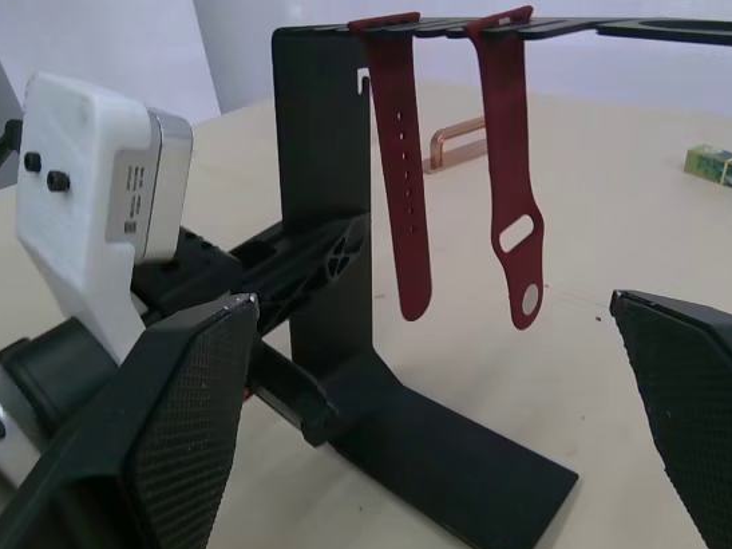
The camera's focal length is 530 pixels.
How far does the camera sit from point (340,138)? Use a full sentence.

Point (340,138) appears at a camera distance of 18.1 cm.

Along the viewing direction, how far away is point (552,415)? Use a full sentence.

The camera is separated from point (552,415) by 24.4 cm.

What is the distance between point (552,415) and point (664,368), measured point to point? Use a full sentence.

The distance from point (552,415) to point (664,368) is 17.1 cm.

